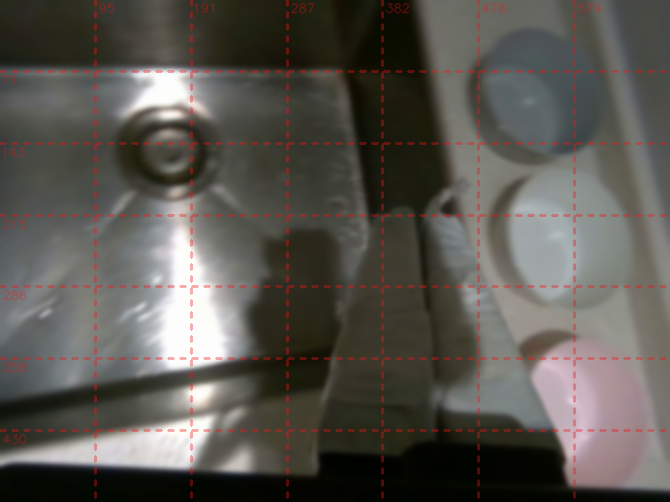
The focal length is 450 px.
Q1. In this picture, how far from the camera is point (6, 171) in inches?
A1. 21.6 inches.

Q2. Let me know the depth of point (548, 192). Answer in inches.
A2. 15.4 inches.

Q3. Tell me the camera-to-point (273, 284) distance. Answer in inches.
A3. 22.0 inches.

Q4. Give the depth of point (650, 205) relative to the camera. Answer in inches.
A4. 15.9 inches.

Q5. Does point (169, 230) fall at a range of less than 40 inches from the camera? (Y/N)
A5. Y.

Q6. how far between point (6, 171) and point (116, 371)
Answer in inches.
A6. 10.6 inches.

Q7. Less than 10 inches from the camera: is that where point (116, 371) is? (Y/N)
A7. N.

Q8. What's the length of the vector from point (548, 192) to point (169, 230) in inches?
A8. 16.8 inches.

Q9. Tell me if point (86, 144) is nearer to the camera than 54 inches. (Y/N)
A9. Y.

